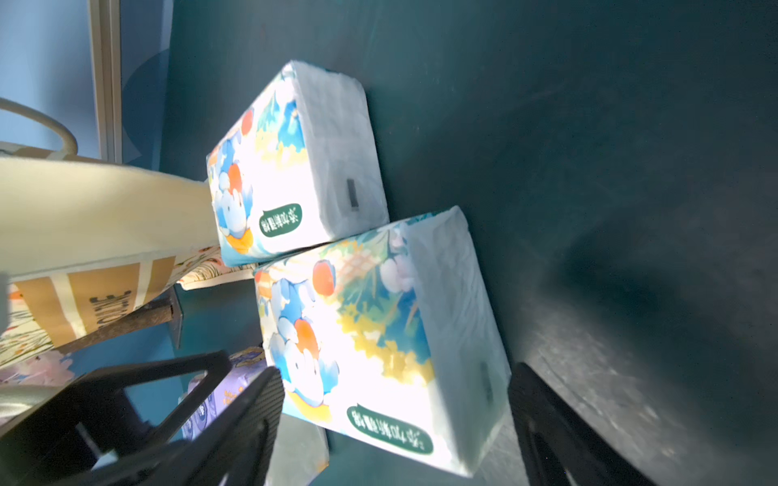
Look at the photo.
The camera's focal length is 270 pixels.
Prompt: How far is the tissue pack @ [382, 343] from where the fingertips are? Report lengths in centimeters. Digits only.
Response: 1.5

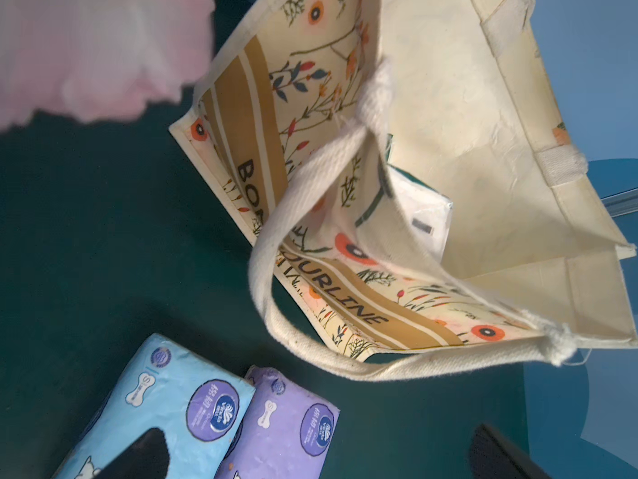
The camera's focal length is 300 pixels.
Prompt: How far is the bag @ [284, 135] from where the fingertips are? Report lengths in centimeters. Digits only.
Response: 18.1

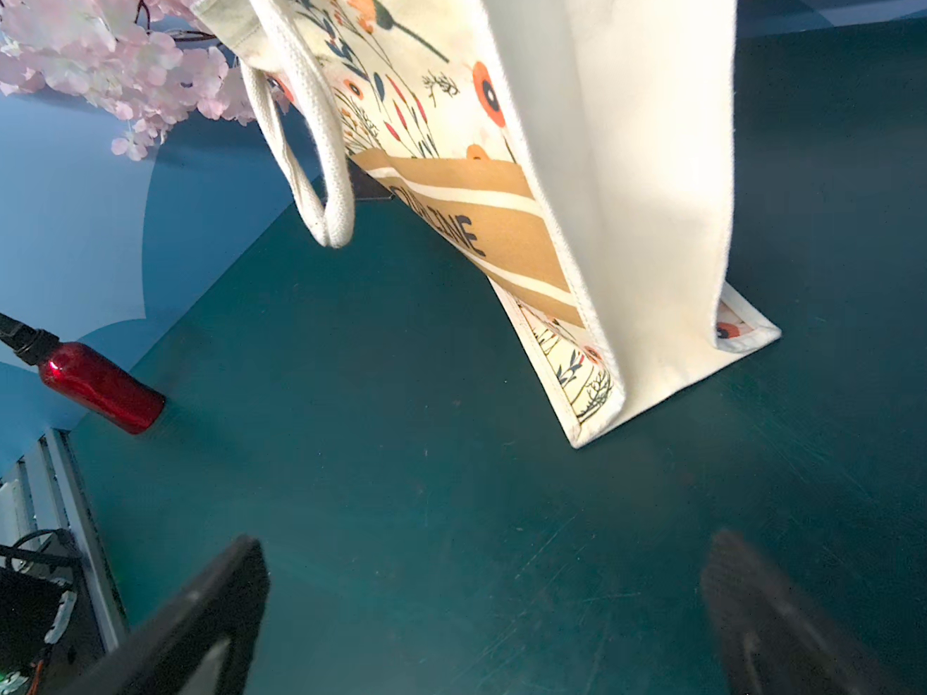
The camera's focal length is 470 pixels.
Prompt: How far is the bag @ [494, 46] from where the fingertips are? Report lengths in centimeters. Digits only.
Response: 15.6

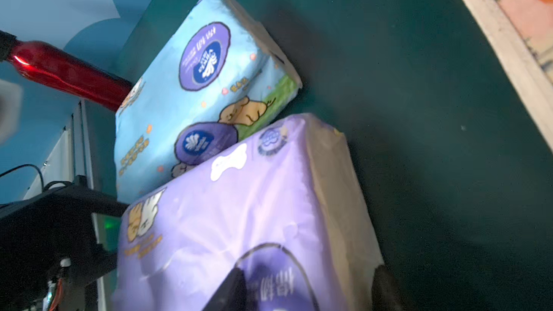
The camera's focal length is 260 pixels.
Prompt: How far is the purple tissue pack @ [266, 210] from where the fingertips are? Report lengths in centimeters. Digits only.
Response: 3.1

